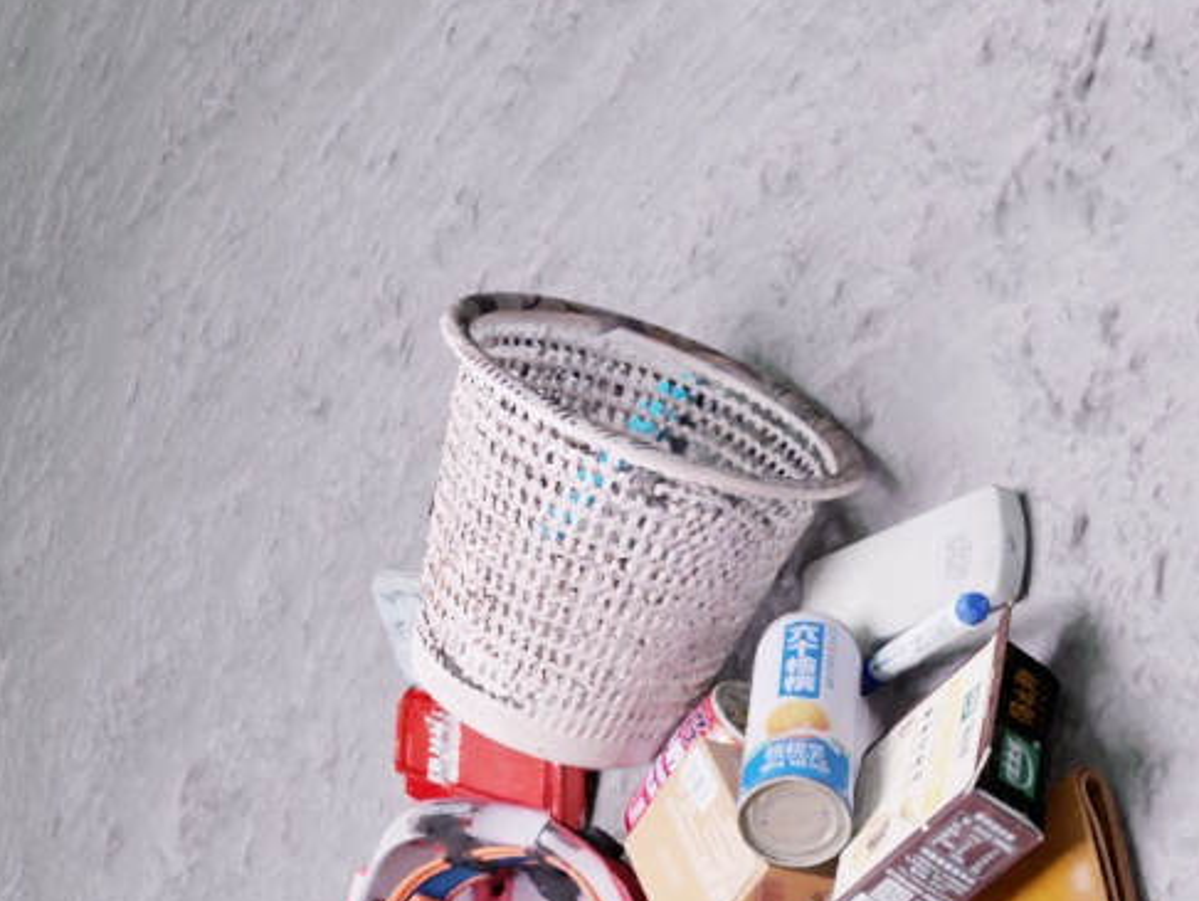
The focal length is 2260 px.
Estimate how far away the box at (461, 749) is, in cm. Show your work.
Opposite edges: (373, 580), (588, 823)
Physical size parallel to the image plane ≈ 19.7 cm
Size in the image = √((588 - 373)² + (823 - 580)²) = 324 px
Depth = focal length × physical size / size in the image = 2260 × 19.7 / 324 = 137.4 cm
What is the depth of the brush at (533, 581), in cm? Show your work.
Opposite edges: (430, 579), (636, 582)
Physical size parallel to the image plane ≈ 12.3 cm
Size in the image = √((636 - 430)² + (582 - 579)²) = 206 px
Depth = focal length × physical size / size in the image = 2260 × 12.3 / 206 = 134.9 cm
